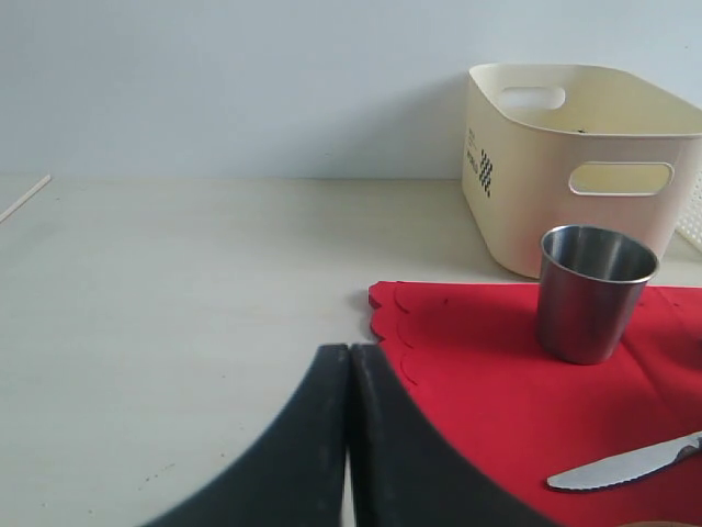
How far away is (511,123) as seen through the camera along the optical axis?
446 millimetres

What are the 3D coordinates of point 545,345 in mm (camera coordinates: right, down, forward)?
(147, 79, 405)

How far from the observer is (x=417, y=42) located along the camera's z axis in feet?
2.028

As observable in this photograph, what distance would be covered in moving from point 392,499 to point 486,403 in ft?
1.044

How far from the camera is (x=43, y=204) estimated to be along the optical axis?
62.9cm

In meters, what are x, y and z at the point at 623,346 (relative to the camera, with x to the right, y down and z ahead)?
(0.208, 0.081, 0.412)

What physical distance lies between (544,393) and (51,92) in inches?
24.80

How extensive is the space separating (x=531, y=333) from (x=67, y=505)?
0.332 meters

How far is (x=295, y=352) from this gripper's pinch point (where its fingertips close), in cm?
30.0

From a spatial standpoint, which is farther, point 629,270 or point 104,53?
point 104,53

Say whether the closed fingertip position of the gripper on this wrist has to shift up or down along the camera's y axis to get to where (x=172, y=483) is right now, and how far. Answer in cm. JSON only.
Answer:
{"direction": "down", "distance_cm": 11.0}

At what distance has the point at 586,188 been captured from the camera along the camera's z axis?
1.571 ft

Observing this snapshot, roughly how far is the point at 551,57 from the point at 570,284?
371 mm

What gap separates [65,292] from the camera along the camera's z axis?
1.572 feet

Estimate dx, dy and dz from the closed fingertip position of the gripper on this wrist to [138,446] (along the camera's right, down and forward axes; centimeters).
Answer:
(-13.3, 9.7, 22.1)

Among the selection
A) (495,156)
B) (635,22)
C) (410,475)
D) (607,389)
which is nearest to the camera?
(410,475)

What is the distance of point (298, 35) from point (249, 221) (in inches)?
8.57

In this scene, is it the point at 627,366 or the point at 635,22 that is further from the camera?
the point at 635,22

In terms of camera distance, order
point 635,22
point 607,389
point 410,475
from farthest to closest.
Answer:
point 635,22
point 607,389
point 410,475

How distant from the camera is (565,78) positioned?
0.637 meters

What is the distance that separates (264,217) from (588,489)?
413mm

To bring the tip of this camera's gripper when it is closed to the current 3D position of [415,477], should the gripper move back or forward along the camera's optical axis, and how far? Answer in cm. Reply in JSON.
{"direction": "back", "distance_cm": 5.1}

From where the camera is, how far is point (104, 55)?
0.630 metres

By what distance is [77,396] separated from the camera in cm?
37.6

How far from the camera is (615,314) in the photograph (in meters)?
0.365

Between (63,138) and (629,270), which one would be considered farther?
(63,138)

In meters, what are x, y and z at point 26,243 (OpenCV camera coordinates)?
(-0.326, 0.004, 0.552)
